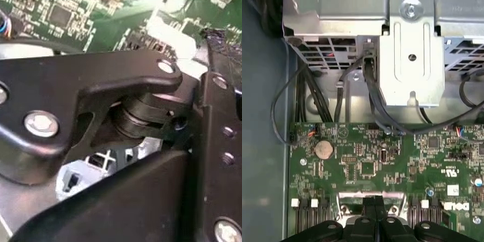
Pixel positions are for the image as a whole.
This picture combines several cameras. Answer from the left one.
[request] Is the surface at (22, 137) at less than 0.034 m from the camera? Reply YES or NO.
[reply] NO
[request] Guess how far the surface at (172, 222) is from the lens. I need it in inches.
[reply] 2.7 in
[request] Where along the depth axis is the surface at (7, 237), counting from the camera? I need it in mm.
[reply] 68 mm
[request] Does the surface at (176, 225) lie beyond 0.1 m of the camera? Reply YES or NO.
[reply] NO
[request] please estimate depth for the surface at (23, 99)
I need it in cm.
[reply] 7.8 cm
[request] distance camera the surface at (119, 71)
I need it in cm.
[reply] 10.2 cm
